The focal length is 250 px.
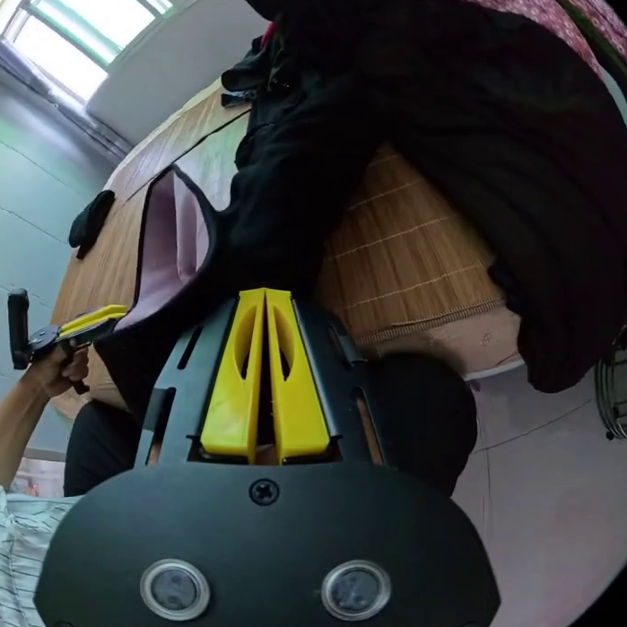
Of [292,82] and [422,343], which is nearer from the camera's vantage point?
[422,343]

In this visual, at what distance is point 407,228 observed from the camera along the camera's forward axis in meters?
0.300

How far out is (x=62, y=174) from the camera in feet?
4.263

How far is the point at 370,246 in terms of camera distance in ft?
1.023

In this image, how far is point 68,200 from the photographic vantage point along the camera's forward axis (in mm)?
1378

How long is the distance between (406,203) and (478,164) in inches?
4.39

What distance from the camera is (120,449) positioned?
0.404 m

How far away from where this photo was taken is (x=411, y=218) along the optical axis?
30.3 cm

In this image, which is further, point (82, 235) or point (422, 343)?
point (82, 235)

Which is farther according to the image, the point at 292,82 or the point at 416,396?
the point at 292,82

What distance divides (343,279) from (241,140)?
0.481 m

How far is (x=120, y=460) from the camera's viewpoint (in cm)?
38.3

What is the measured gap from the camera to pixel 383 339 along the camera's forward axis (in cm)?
27.9

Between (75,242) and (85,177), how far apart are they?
1503mm

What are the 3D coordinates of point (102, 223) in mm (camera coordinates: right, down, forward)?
(-1042, -454, 919)

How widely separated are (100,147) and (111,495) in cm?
312.5

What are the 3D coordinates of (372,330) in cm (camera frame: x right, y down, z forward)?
(6.5, 1.9, 27.4)

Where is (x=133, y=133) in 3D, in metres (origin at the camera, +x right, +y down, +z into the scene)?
(-1.744, -1.841, 1.694)

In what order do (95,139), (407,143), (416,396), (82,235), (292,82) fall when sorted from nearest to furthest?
(416,396) < (407,143) < (292,82) < (82,235) < (95,139)

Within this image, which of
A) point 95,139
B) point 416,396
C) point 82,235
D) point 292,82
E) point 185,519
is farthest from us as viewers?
point 95,139

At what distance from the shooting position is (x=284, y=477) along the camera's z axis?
0.160ft

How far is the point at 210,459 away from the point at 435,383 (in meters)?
0.239

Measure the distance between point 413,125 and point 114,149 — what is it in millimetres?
2915
